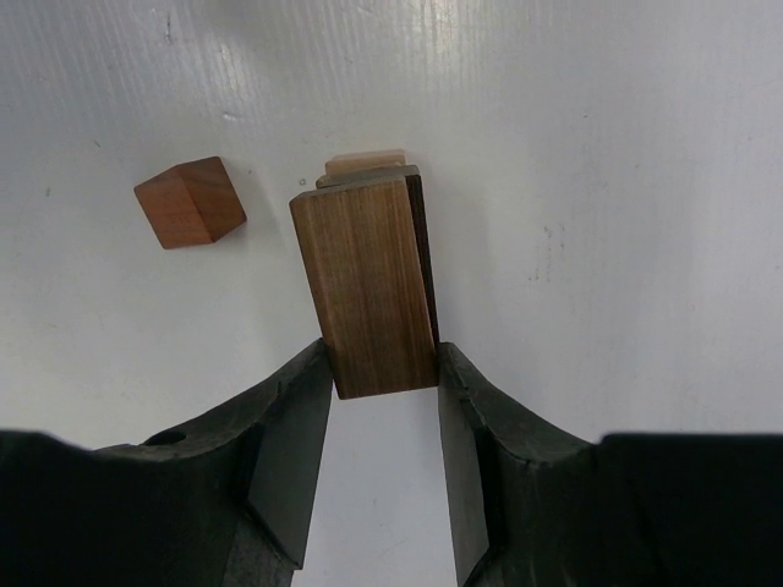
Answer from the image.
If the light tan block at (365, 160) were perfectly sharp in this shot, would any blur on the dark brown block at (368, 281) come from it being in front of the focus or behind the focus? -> In front of the focus.
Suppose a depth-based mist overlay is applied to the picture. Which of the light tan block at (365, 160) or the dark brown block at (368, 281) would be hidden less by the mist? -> The dark brown block.
